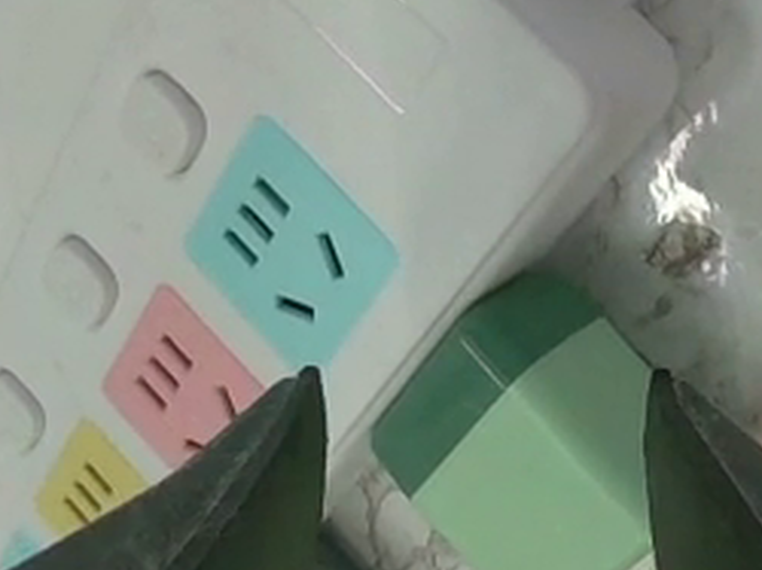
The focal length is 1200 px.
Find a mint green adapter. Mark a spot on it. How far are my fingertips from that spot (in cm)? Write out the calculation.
Where the fingertips would meet: pixel (482, 407), depth: about 14.9 cm
Mint green adapter: pixel (513, 437), depth: about 18.2 cm
Ahead = object depth - fingertip depth = 18.2 - 14.9 = 3.3 cm
Right of the fingertips: about 0.4 cm
Down from the fingertips: about 0.9 cm
Distance = sqrt(ahead^2 + right^2 + down^2) = sqrt(3.3^2 + 0.4^2 + 0.9^2) = 3.4 cm
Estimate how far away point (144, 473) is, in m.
0.231
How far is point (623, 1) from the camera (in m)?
0.178
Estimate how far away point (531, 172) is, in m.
0.168
